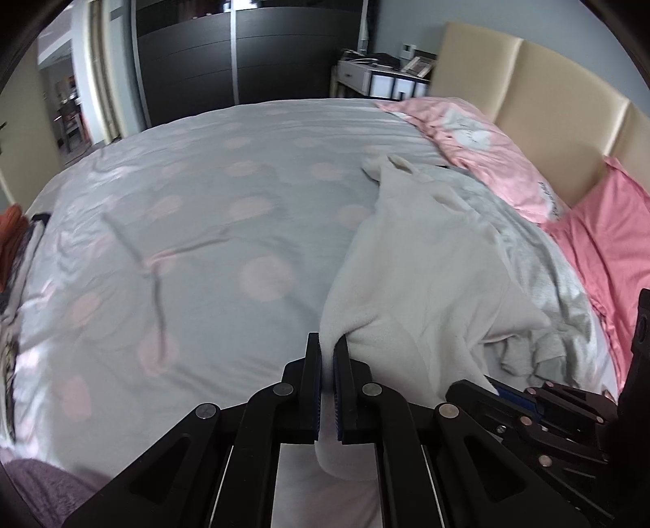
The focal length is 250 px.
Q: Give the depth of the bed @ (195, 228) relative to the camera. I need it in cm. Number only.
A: 33.5
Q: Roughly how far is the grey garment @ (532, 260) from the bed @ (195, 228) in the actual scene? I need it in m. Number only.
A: 0.535
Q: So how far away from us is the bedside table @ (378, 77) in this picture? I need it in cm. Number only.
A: 88.6
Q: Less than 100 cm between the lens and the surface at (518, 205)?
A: Yep.
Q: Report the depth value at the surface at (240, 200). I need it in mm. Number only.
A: 378
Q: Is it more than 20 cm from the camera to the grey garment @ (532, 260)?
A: Yep.
